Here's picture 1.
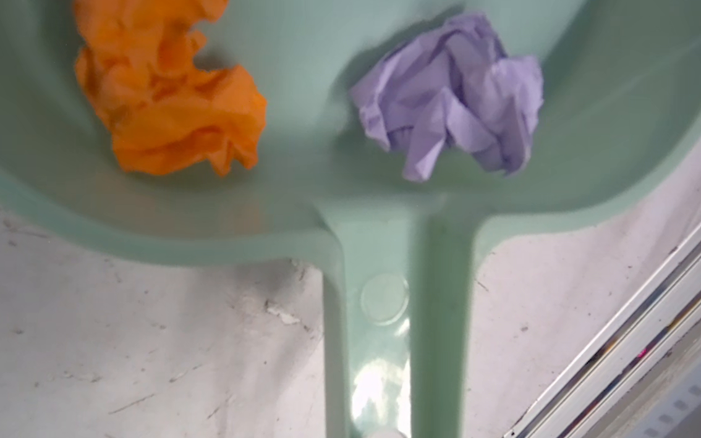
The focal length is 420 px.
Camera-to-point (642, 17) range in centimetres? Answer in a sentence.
The depth is 9.7 cm.

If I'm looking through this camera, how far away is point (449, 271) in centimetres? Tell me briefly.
8.0 cm.

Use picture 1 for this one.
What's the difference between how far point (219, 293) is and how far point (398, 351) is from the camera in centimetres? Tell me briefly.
Approximately 2.1 cm.

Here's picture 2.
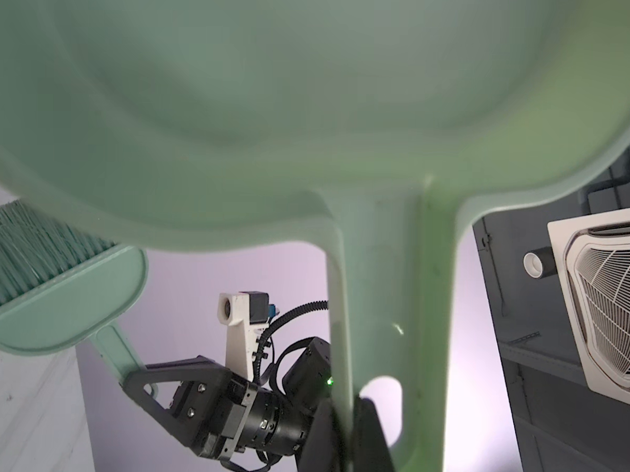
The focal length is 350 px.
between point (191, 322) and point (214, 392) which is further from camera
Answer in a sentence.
Point (191, 322) is deeper.

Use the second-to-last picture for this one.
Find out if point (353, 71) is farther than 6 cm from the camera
Yes

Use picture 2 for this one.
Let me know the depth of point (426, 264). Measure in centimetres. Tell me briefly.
Depth: 8.2 cm.

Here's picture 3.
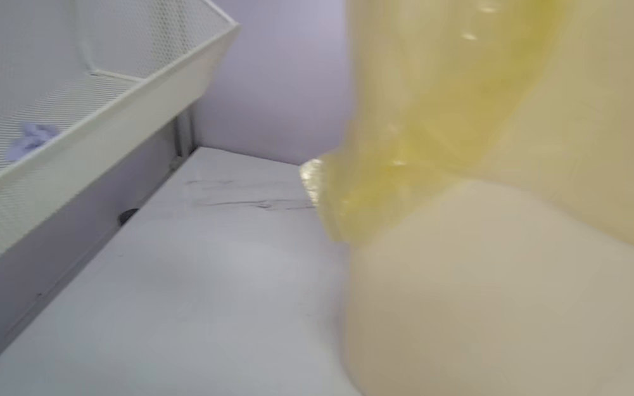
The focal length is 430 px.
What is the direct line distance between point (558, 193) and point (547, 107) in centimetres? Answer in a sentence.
It's about 2.6 cm.

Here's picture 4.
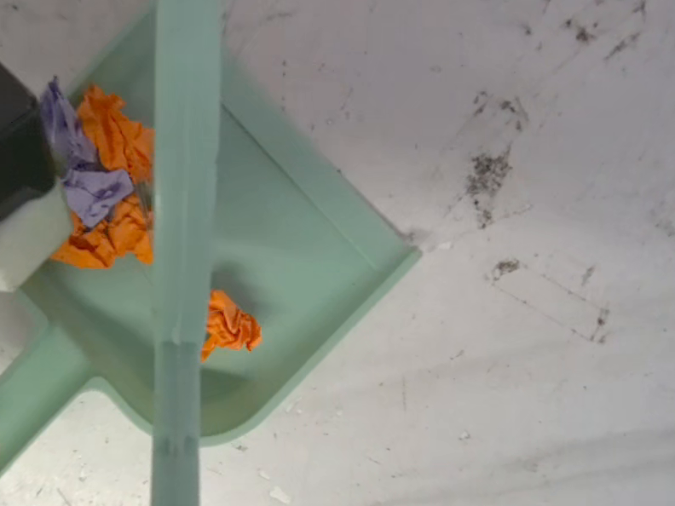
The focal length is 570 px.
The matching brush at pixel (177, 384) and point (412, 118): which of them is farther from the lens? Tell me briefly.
point (412, 118)

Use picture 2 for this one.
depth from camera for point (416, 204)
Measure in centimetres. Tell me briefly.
Approximately 8.0 cm.

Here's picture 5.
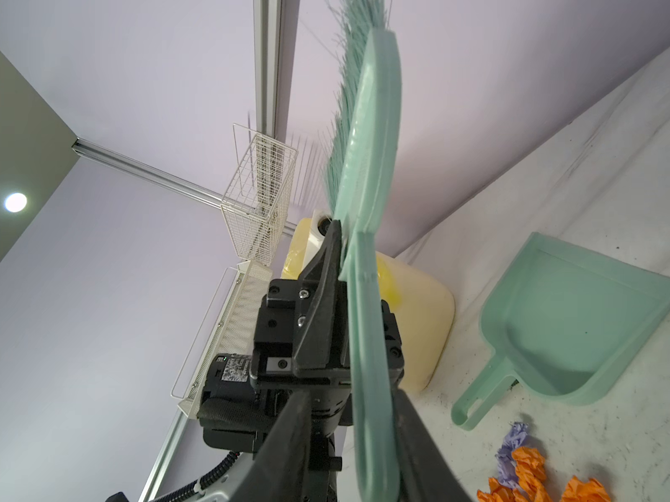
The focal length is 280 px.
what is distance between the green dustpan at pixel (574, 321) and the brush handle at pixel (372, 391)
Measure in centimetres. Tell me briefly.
Approximately 27.4 cm.

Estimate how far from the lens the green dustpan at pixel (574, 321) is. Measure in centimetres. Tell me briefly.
25.2 cm, roughly.

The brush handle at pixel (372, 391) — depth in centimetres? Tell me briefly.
Roughly 7.7 cm.

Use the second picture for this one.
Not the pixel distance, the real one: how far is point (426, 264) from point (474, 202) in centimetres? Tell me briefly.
Roughly 1.8 cm.

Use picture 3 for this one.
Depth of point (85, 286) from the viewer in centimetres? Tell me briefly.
About 36.9 cm.

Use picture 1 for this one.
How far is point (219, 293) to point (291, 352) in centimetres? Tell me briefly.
Roughly 3.0 cm in a straight line.

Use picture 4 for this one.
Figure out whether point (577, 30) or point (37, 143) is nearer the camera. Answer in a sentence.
Point (37, 143) is closest.

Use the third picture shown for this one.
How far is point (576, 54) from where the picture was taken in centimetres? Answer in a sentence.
Point (576, 54) sits about 11.3 cm away.

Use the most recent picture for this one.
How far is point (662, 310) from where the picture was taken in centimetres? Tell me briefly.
Somewhere near 18.8 cm.

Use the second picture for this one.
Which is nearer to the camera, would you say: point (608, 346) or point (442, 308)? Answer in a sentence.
Point (442, 308) is nearer the lens.

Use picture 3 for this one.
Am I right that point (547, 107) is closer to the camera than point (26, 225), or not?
Yes

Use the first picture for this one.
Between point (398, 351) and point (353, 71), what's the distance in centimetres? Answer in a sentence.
I'd say 5.7 cm.

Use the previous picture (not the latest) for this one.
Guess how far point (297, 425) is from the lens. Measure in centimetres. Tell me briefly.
About 25.4 cm from the camera.

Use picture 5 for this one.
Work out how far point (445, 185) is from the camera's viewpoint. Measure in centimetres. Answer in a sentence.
Point (445, 185) sits about 52.3 cm away.

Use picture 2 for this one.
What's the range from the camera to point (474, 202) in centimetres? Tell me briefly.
Looks like 7.3 cm.

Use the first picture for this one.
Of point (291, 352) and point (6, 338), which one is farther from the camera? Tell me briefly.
Point (291, 352), by depth.

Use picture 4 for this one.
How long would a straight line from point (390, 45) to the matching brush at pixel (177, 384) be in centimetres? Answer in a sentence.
My estimate is 19.8 cm.

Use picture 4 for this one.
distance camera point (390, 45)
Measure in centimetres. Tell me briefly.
26.0 cm.

